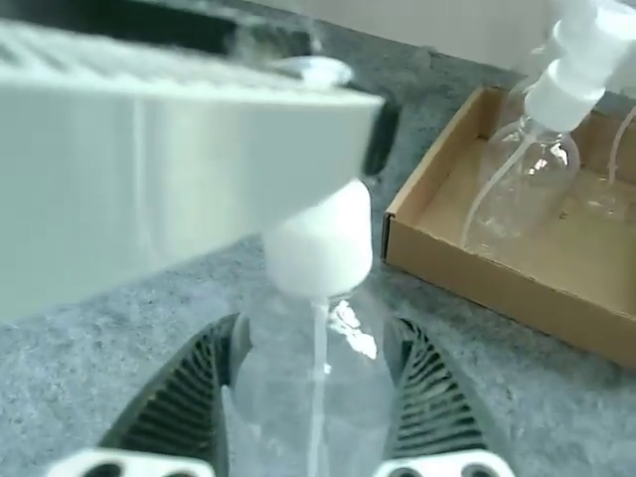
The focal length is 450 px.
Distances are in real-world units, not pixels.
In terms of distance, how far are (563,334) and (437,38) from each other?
1.068 ft

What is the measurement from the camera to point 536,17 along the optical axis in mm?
379

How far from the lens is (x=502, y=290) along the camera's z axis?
225 mm

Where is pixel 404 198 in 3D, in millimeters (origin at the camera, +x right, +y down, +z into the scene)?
(42, -22, 245)

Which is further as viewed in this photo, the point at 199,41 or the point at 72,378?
the point at 72,378

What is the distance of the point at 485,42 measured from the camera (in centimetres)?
41.6

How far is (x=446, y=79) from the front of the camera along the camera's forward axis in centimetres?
41.7

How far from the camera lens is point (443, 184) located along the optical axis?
12.27 inches

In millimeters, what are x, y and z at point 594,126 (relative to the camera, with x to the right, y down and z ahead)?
(176, -74, 298)

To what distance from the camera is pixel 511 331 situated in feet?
0.769

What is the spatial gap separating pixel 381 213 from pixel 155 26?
0.743 ft

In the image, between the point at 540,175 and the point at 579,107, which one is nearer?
the point at 579,107

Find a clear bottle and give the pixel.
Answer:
[313, 389]

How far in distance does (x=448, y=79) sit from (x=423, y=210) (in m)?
0.188

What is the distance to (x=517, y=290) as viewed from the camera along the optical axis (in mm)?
219

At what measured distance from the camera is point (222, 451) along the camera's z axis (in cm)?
8.2

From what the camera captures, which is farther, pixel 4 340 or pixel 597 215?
pixel 597 215

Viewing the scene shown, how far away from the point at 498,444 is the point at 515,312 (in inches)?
6.48
